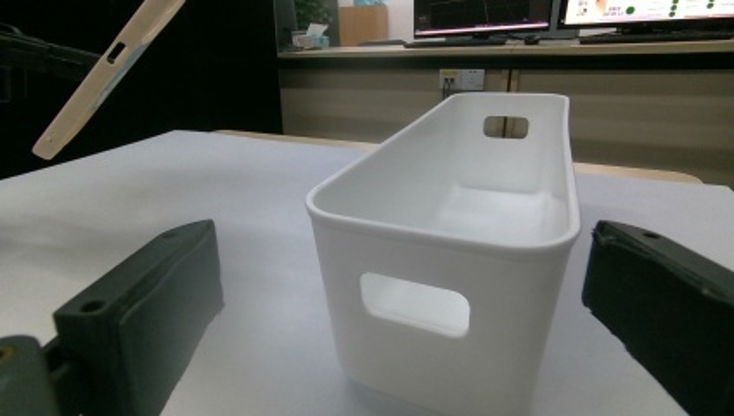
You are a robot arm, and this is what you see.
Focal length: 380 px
Question: Verify: point (284,318) has smaller depth from the camera than point (298,156).
a: No b: Yes
Answer: b

Question: 500 mm — is point (542,201) closer than that to the camera?
a: No b: Yes
Answer: b

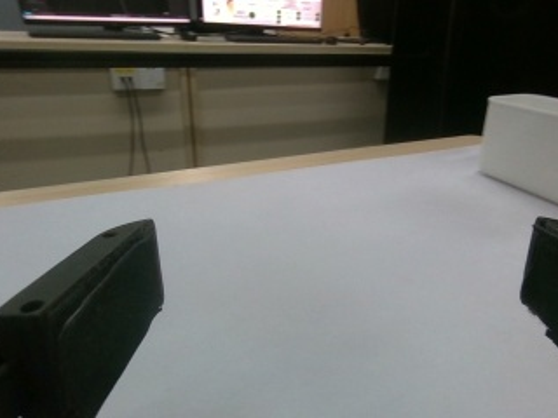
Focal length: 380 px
Question: Verify: point (292,148) has smaller depth from the camera than point (354,375).
a: No b: Yes
Answer: a

Question: 200 mm — is point (387,166) closer than that to the camera?
a: Yes b: No
Answer: b

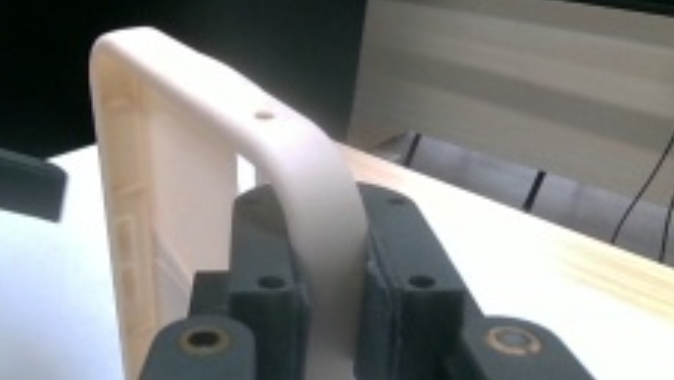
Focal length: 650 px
Question: Verify: point (72,348) has smaller depth from the camera than point (627,138).
a: No b: Yes
Answer: b

Question: 1000 mm — is point (256,57) closer than that to the camera?
a: Yes b: No
Answer: b

